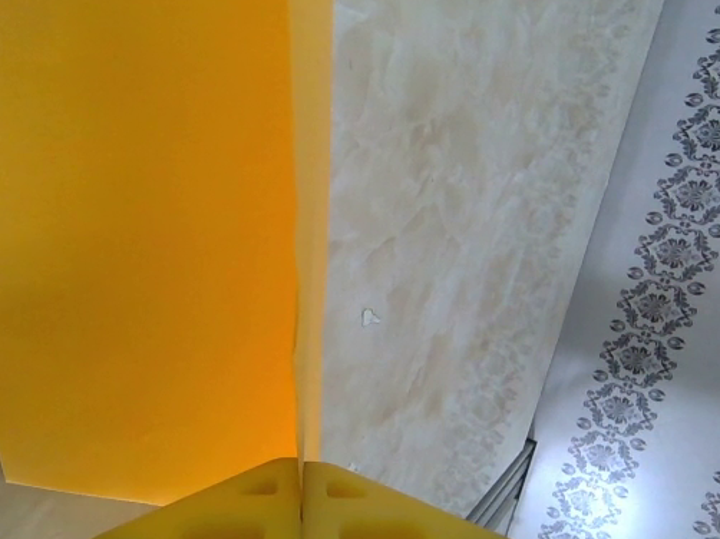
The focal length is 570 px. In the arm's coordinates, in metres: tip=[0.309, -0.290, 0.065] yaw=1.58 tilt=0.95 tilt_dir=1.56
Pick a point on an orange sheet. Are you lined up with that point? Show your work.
Orange sheet: pixel (95, 85)
Spot straight below the gripper: (136, 397)
Error right in the picture ~ 0.002 m
Error up in the picture ~ 0.061 m
Picture right, in the arm's axes = (cos(yaw), sin(yaw)) = (cos(1.58), sin(1.58)) = (-0.009, 1.000)
Picture up, in the arm's axes = (-sin(yaw), cos(yaw)) = (-1.000, -0.009)
Move = error right * picture right + error up * picture up = 0.002 * (-0.009, 1.000) + 0.061 * (-1.000, -0.009) = (-0.061, 0.001) m
Target = tip + move = (0.309, -0.290) + (-0.061, 0.001) = (0.248, -0.289) m
Distance to move = sqrt((-0.061)**2 + 0.001**2) = 0.061 m
Lined up (within 0.02 m)? 0.061 >= 0.02, so no
